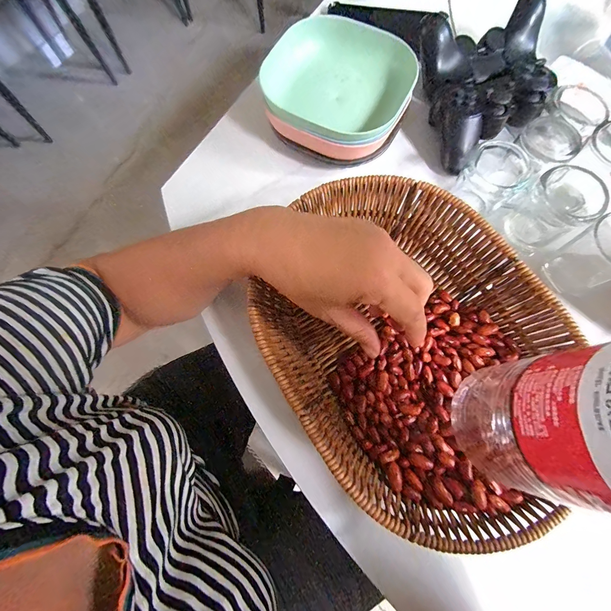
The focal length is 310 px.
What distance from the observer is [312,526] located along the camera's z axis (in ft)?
1.584

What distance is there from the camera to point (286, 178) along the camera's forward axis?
342mm

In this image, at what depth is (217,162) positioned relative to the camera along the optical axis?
0.353 meters

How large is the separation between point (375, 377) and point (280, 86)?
300 millimetres

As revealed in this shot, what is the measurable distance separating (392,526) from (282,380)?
0.351 ft

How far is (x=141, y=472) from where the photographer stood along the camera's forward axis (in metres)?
0.239

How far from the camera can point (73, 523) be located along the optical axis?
0.187m

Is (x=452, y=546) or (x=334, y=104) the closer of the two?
(x=452, y=546)

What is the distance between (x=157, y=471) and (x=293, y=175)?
316 millimetres

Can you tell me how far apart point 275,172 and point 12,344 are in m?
0.275

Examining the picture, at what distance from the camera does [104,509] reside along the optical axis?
20.7 centimetres

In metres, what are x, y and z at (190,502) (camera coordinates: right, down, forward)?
(-0.105, 0.179, 0.277)

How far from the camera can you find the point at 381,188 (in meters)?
0.263

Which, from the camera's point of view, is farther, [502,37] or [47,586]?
[502,37]

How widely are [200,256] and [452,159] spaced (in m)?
0.284

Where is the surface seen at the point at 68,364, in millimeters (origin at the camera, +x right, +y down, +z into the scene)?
(-181, 45, 233)

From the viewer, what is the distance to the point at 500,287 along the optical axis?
250 millimetres

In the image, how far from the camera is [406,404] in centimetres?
24.0

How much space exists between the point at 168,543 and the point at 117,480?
0.063 meters

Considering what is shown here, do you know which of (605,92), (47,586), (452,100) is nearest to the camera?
(47,586)

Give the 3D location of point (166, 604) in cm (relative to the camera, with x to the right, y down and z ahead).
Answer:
(-9.2, 19.7, 20.1)

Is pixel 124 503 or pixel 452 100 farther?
pixel 452 100

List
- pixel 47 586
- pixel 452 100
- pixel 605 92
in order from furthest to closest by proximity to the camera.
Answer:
1. pixel 605 92
2. pixel 452 100
3. pixel 47 586
